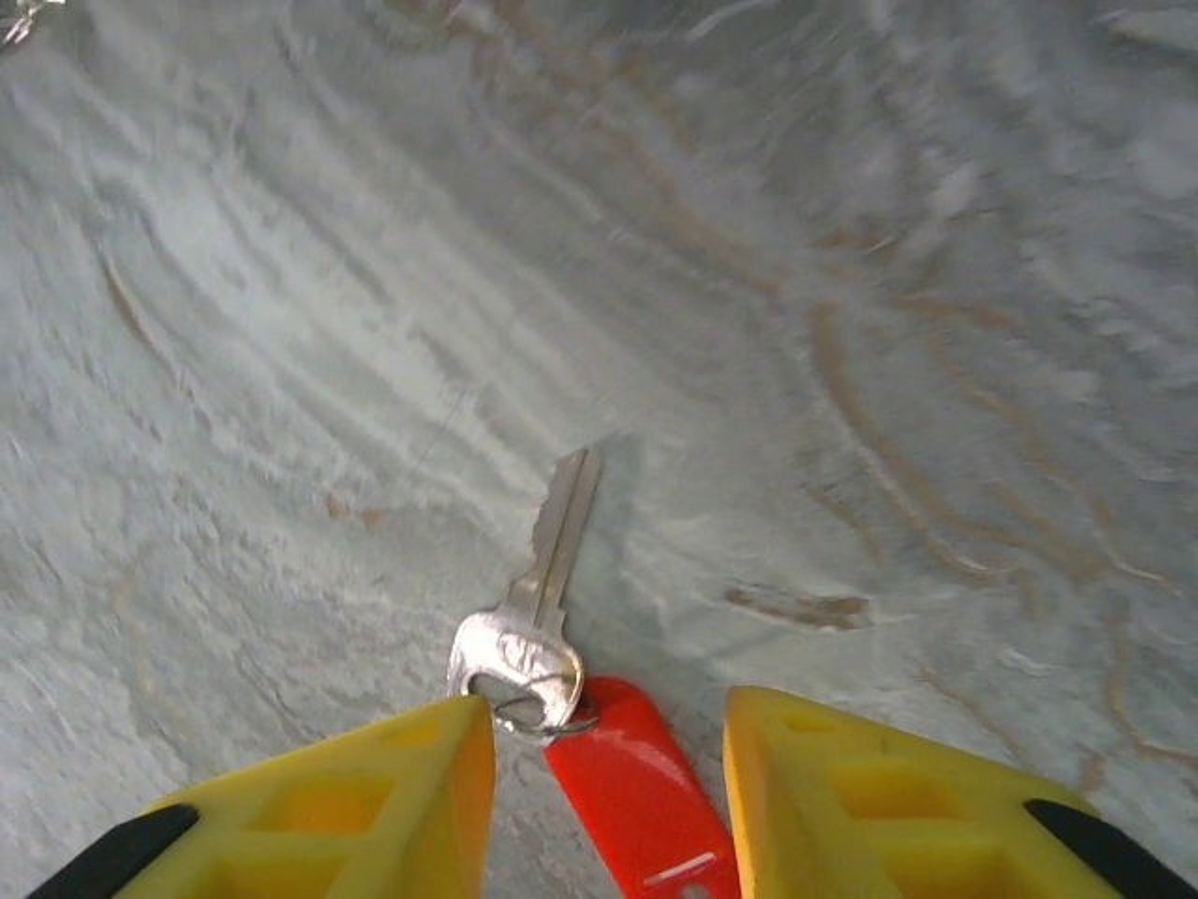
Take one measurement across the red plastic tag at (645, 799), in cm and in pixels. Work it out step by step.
Actual span ≈ 2.2 cm
Opposite edges: (588, 833), (693, 771)
Span in the image = sqrt((693 - 588)^2 + (833 - 771)^2) = 122 px
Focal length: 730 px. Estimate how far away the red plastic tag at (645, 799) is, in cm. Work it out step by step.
Distance = focal length * actual span / span in the image = 730 * 2.2 / 122 = 13.2 cm
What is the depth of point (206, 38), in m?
0.135
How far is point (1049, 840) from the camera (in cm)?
5.8
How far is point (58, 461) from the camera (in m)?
0.145
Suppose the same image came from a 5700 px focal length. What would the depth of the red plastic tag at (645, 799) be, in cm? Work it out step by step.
Distance = focal length * actual span / span in the image = 5700 * 2.2 / 122 = 102.8 cm
